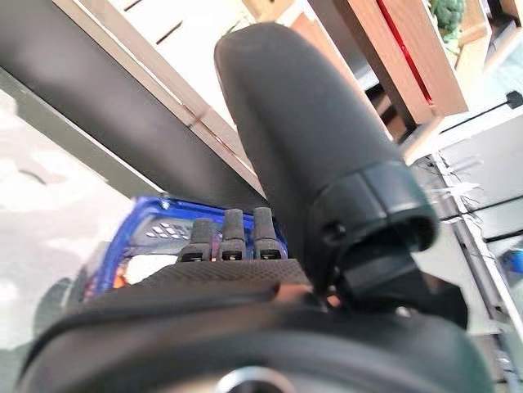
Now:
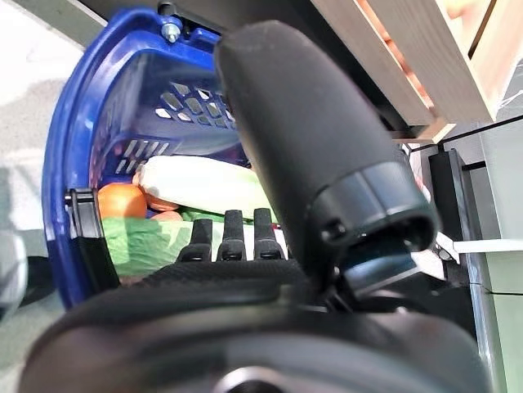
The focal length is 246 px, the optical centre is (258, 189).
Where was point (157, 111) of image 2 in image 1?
[150, 236]
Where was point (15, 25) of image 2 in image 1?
[58, 162]
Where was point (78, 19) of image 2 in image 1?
[100, 157]
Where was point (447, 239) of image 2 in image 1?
hidden
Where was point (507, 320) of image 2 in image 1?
out of view
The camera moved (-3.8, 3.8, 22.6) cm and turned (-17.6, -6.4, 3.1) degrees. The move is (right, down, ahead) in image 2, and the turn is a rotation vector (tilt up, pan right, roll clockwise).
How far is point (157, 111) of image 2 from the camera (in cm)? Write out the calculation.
Same point in image 1: (150, 236)
Lens distortion: small
With the camera's turn undone = (150, 236) rotated by (17.6, 6.4, -3.1) degrees = (183, 164)
Parallax in y = 164 − 111 = 53 px
Pixels from centre = 164 − 189 = -25 px
Depth = (focal length × move down − pixels from centre × move ahead) / parallax = (246 × 3.8 − (-25) × 22.6) / 53 = (934.8 − (-565)) / 53 = 1499.8 / 53 = 28.3 cm
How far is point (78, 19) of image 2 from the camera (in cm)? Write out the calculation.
Same point in image 1: (100, 157)
Lens distortion: small
With the camera's turn undone = (100, 157) rotated by (17.6, 6.4, -3.1) degrees = (122, 88)
Parallax in y = 88 − 19 = 69 px
Pixels from centre = 88 − 189 = -101 px
Depth = (focal length × move down − pixels from centre × move ahead) / parallax = (246 × 3.8 − (-101) × 22.6) / 69 = (934.8 − (-2282.6)) / 69 = 3217.4 / 69 = 46.6 cm
